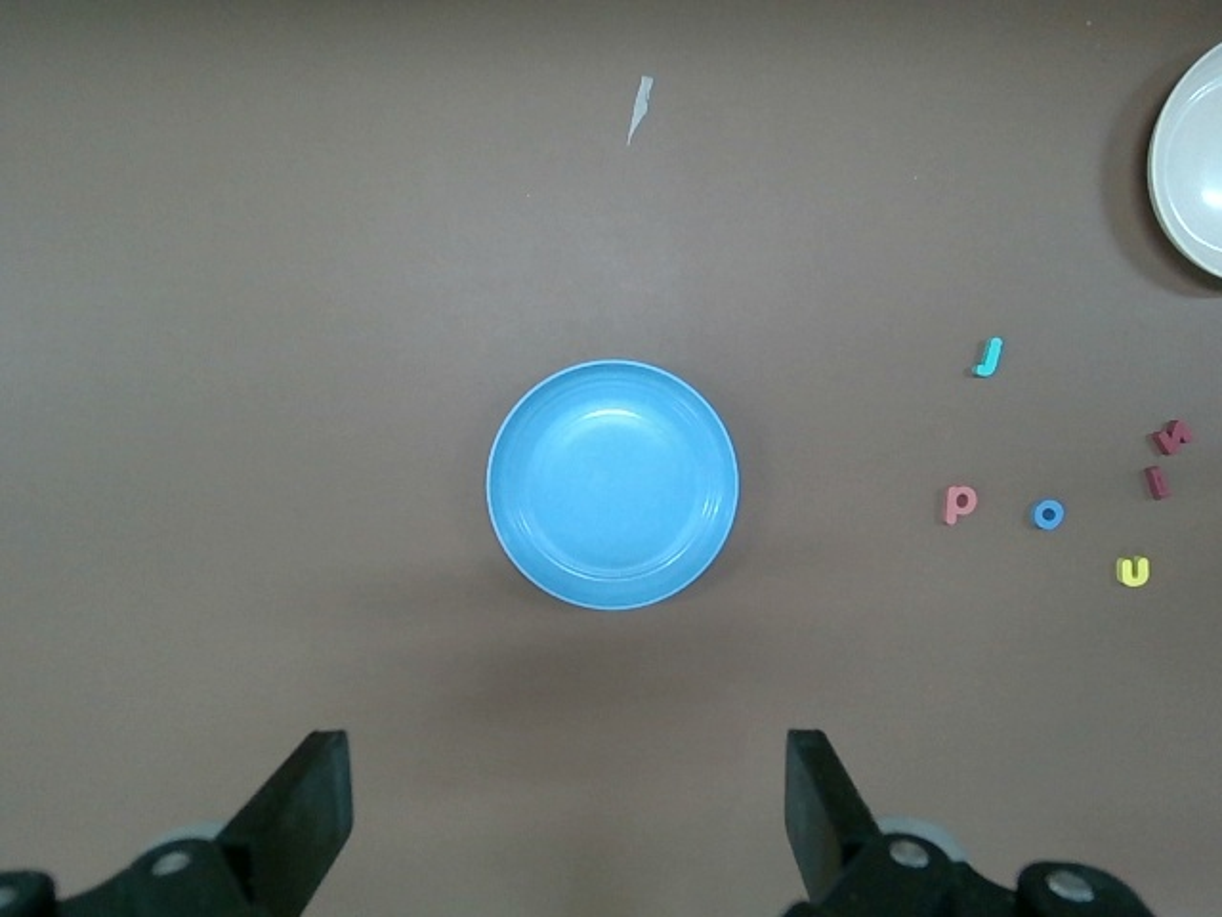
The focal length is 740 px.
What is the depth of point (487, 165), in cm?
57.5
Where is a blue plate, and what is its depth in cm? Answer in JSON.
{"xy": [613, 469], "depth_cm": 59.7}
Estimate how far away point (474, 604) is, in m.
0.610
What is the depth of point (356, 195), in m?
0.574
